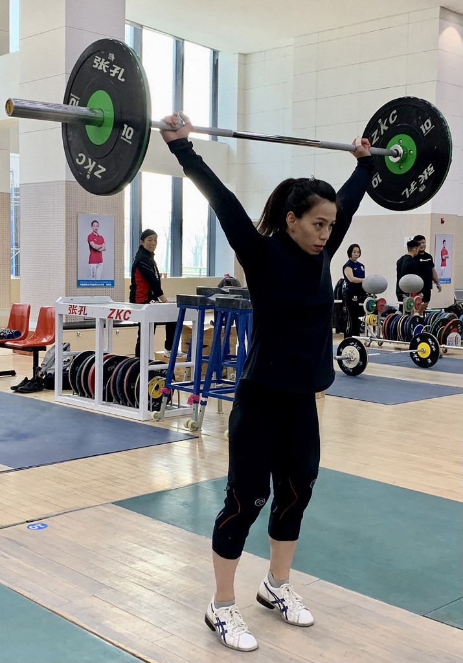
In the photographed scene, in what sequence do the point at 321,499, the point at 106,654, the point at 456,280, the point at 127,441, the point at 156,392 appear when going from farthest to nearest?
the point at 456,280 → the point at 156,392 → the point at 127,441 → the point at 321,499 → the point at 106,654

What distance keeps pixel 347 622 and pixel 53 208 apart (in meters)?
6.60

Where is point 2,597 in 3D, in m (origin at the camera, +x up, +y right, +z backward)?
(-0.84, -0.73, -2.38)

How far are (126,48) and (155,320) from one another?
2.71m

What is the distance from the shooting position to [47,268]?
8180 mm

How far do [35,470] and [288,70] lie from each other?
11119 millimetres

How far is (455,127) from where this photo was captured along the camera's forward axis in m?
11.5

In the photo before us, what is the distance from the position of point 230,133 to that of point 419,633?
171 cm

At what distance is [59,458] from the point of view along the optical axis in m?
4.09

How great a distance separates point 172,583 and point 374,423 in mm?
2955

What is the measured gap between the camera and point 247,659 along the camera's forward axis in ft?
6.66

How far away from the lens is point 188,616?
2.27m

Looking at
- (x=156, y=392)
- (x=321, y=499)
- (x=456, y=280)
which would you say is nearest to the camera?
(x=321, y=499)

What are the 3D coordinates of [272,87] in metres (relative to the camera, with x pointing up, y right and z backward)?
(4.45, 0.75, -13.68)

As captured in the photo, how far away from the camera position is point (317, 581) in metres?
2.57

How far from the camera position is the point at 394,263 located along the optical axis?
11.7m

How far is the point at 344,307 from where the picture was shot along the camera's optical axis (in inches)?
396

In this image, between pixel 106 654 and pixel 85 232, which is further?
pixel 85 232

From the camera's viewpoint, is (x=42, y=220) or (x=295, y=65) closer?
(x=42, y=220)

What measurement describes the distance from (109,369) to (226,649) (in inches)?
145

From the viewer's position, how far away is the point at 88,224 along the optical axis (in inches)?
318

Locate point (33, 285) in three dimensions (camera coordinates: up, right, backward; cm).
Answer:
(52, -220, -838)
